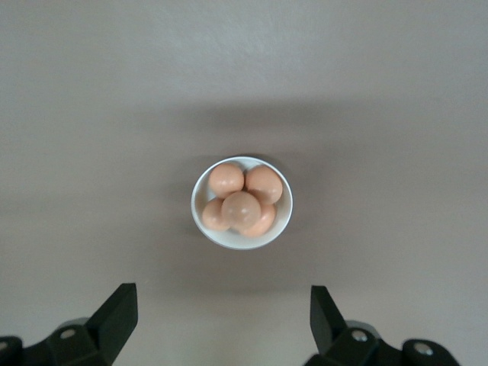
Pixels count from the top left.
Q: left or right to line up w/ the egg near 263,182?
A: Right
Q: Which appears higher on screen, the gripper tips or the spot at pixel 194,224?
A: The spot at pixel 194,224
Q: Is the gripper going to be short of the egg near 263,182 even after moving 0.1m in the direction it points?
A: Yes
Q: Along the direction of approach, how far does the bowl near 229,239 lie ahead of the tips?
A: Approximately 8.2in
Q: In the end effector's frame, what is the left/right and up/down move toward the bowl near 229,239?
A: 0.3in left / 1.4in down
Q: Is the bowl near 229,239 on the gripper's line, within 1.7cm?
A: No
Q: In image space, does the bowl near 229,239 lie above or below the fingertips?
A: Above
